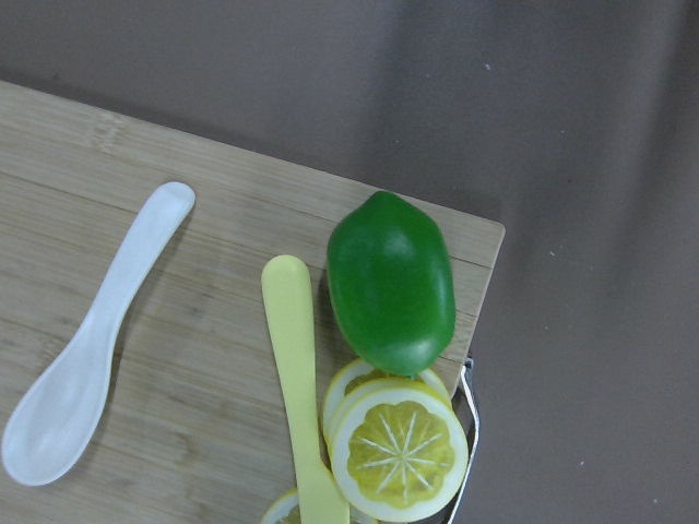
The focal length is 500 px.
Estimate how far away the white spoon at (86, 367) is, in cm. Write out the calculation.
Physical size: about 14.5 cm
Opposite edges: (18, 482), (192, 191)
Apparent size = sqrt((192 - 18)^2 + (482 - 191)^2) = 339 px
Depth = focal length * physical size / apparent size = 500 * 14.5 / 339 = 21.4 cm
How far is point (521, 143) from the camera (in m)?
0.23
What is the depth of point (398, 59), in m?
0.23
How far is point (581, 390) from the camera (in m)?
0.23
